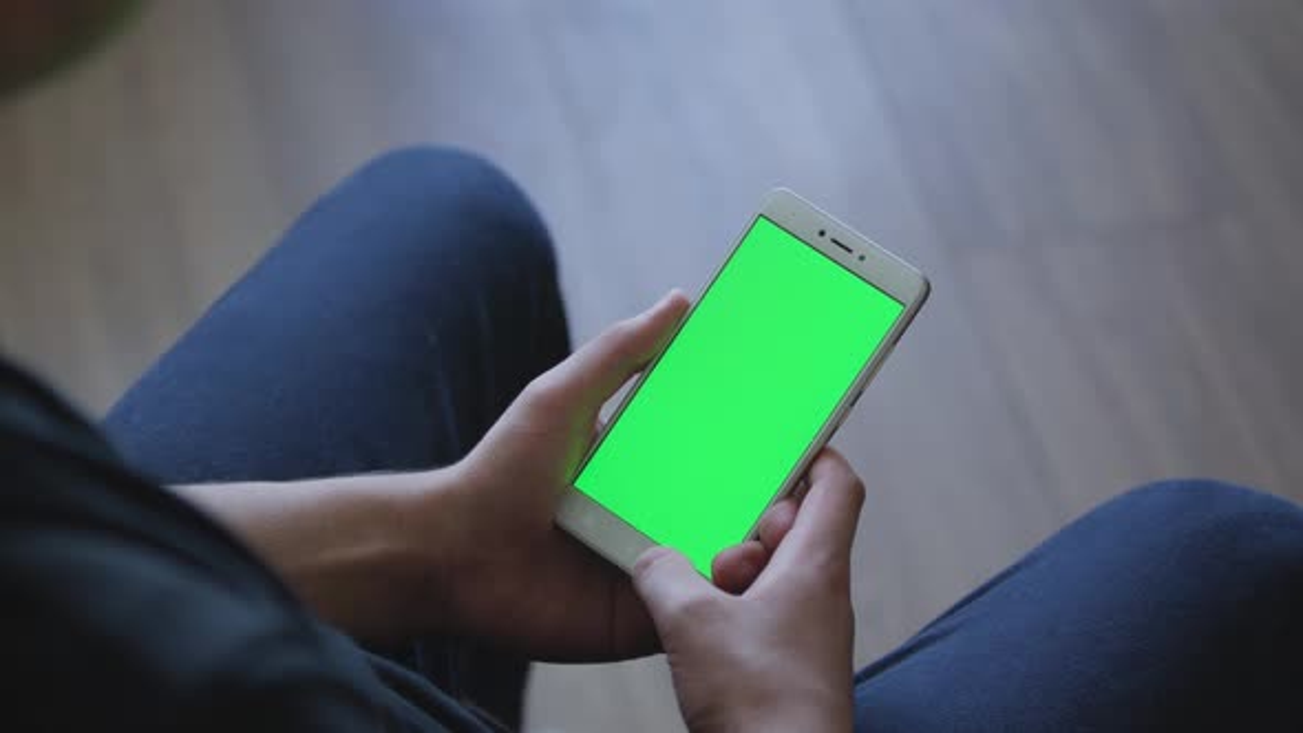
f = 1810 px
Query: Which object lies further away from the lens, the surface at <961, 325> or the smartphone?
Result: Probably the surface at <961, 325>.
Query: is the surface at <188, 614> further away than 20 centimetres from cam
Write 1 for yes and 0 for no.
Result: 1
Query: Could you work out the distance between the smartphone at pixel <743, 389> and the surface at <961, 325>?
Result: Estimated: 27 centimetres.
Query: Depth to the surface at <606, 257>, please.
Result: It's 91 centimetres away.
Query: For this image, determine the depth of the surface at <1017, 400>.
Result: Estimated at 88 centimetres.
